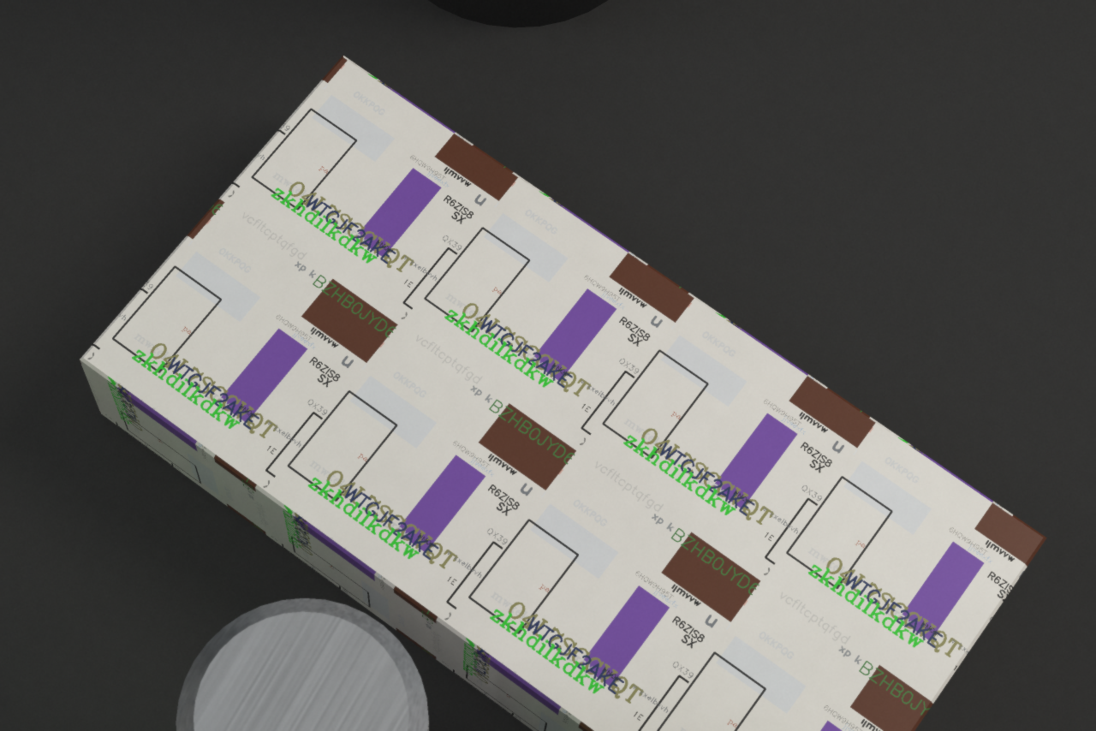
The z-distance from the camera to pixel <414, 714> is fifty-one centimetres.
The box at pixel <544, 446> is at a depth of sixty-three centimetres.
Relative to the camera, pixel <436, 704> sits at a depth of sixty-five centimetres.
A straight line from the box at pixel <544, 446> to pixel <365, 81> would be eleven centimetres long.
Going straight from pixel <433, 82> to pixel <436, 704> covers eighteen centimetres.
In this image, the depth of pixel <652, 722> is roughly sixty centimetres.
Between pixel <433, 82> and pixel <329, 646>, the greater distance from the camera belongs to pixel <433, 82>.
